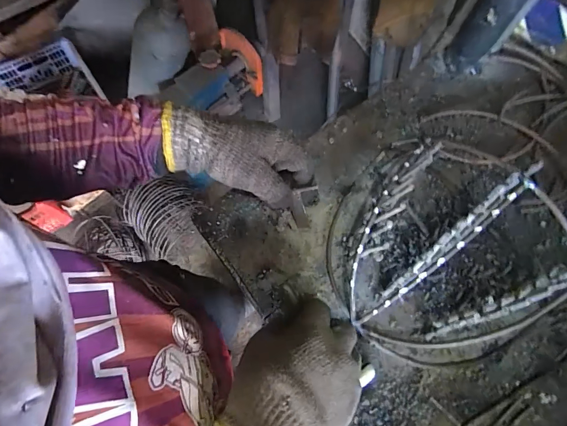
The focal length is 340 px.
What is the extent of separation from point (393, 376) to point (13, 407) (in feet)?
1.02

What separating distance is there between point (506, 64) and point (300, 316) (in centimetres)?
46.3

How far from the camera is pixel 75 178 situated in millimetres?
321

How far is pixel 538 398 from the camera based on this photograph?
34.5cm

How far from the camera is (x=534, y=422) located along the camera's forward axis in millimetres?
334

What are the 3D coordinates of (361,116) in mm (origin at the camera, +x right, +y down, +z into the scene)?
(103, -127, 452)

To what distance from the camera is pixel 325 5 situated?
97.7cm

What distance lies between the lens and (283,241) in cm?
39.3

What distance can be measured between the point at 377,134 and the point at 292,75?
1.23 m

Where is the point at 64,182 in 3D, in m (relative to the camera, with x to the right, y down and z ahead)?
(-0.204, -0.029, 0.320)

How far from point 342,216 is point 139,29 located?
34.23 inches

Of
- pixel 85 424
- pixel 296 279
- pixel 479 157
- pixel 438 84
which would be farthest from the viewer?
pixel 438 84

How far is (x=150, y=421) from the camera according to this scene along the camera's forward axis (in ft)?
0.72

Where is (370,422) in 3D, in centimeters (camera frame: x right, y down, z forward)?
(8.3, 20.0, 32.9)

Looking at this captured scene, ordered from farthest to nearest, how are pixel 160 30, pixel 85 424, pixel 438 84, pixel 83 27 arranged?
pixel 83 27 > pixel 160 30 > pixel 438 84 > pixel 85 424

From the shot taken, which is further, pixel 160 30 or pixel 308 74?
pixel 308 74

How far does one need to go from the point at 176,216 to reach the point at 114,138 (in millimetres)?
933

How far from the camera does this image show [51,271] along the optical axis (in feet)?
0.60

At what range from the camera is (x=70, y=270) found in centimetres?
21.8

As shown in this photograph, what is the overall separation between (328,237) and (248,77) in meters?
0.92

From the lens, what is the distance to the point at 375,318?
36.3cm

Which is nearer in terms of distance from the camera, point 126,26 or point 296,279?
point 296,279

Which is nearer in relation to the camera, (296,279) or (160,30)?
(296,279)
